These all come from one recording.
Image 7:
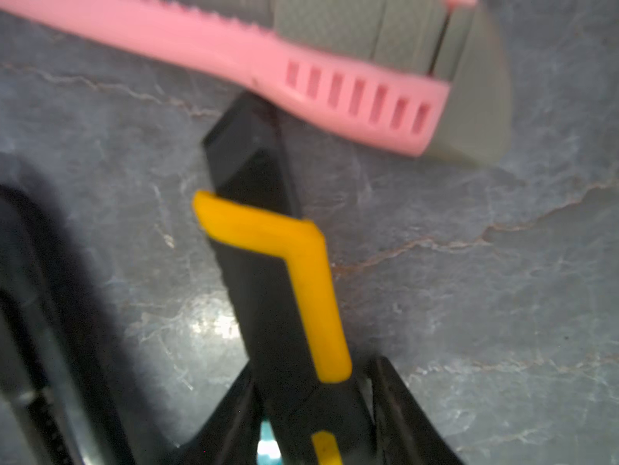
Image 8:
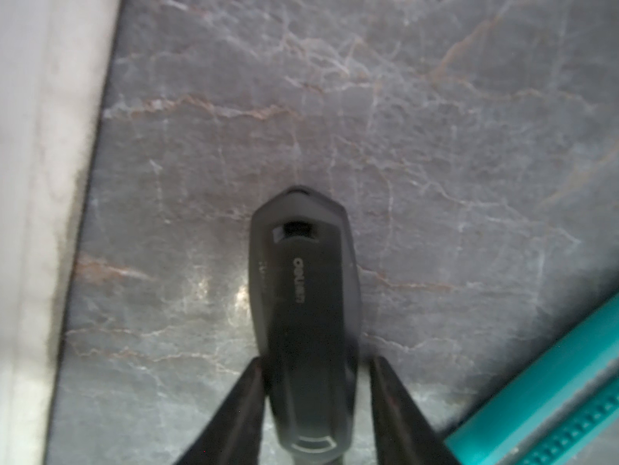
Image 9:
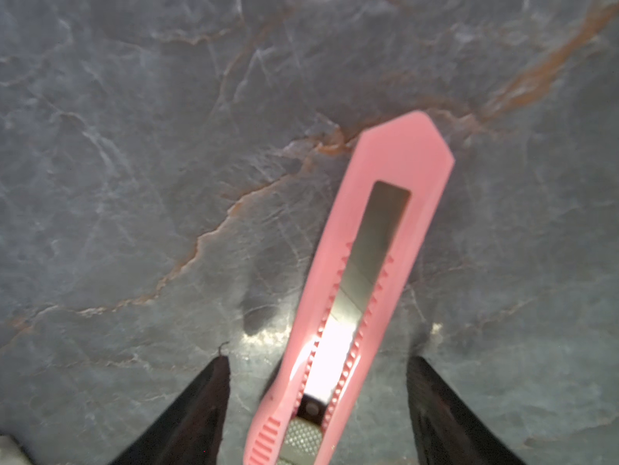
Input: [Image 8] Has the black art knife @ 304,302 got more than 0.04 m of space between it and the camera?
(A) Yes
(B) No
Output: A
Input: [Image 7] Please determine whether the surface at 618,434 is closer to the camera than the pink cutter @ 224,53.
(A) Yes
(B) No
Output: B
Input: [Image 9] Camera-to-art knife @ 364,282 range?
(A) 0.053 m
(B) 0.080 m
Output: B
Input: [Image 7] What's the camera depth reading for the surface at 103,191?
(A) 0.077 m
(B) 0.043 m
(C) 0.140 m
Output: A
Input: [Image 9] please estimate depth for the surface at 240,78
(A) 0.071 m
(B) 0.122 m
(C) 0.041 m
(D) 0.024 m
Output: A
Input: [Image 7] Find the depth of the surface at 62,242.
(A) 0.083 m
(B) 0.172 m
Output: A
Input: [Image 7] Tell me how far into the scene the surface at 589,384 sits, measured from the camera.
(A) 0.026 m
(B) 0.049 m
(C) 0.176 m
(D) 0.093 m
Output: D
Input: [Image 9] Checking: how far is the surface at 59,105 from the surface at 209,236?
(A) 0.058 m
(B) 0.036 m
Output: A
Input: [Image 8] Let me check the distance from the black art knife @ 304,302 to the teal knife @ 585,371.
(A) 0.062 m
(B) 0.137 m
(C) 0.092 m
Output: C
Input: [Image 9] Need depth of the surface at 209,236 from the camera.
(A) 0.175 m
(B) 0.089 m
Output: B
